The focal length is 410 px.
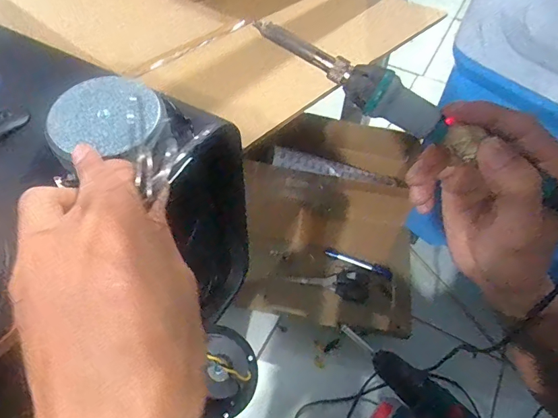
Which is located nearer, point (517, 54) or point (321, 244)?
point (517, 54)

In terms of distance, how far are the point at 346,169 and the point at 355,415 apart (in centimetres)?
44.5

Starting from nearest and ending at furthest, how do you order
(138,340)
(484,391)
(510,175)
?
(138,340)
(510,175)
(484,391)

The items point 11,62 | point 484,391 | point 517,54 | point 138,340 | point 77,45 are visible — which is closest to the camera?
point 138,340

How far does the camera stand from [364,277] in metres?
0.78

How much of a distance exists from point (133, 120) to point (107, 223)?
0.385 ft

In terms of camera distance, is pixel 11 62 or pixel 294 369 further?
pixel 294 369

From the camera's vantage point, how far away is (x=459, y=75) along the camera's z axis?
59.3cm

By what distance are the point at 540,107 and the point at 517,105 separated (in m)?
0.03

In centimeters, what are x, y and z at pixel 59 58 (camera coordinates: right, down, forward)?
(-19.0, -12.9, 35.3)

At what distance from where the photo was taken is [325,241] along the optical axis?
795 millimetres

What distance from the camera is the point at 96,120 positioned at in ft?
0.78

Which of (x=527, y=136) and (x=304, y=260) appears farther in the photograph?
(x=304, y=260)

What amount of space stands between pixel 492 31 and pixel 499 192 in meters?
0.39

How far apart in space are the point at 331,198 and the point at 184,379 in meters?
0.58

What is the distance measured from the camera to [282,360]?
2.528 feet

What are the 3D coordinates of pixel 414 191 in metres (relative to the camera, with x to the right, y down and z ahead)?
(0.079, -0.010, 0.244)

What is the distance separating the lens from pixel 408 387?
0.55 metres

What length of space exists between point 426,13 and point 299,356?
64.5 centimetres

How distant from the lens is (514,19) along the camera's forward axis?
0.49 m

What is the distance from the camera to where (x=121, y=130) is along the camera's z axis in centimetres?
23.5

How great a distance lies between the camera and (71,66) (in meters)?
0.35

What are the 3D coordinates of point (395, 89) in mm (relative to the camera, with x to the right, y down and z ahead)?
(60, -62, 219)
